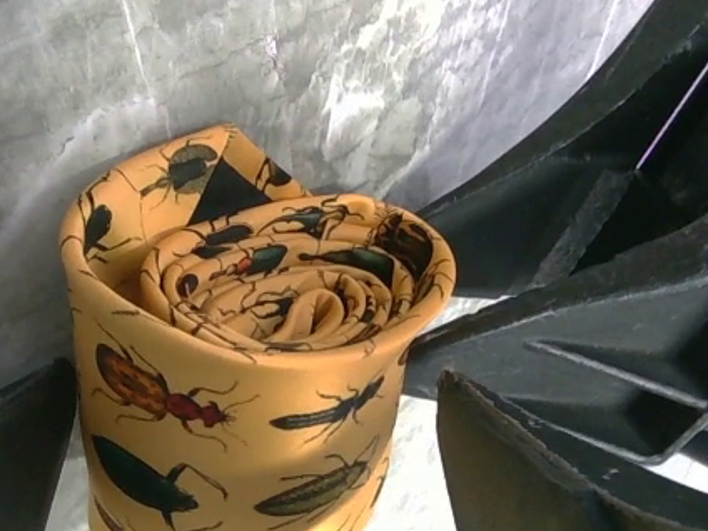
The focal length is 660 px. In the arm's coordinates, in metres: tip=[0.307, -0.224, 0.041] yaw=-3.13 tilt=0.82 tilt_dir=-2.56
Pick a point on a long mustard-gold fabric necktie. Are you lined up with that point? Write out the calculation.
Long mustard-gold fabric necktie: pixel (249, 309)
Where the gripper would land if it went straight down: (252, 382)
Gap right in the picture ≈ -0.004 m
Gap up in the picture ≈ 0.021 m
Picture right, in the arm's axes = (cos(yaw), sin(yaw)) = (cos(-3.13), sin(-3.13)) = (-1.000, -0.012)
Picture up, in the arm's axes = (-sin(yaw), cos(yaw)) = (0.012, -1.000)
Move = gap right * picture right + gap up * picture up = -0.004 * (-1.000, -0.012) + 0.021 * (0.012, -1.000) = (0.004, -0.021) m
Target = tip + move = (0.307, -0.224) + (0.004, -0.021) = (0.311, -0.245) m
Length of the move = sqrt(0.004^2 + (-0.021)^2) = 0.021 m
Lined up (within 0.02 m)? 0.021 >= 0.02, so no
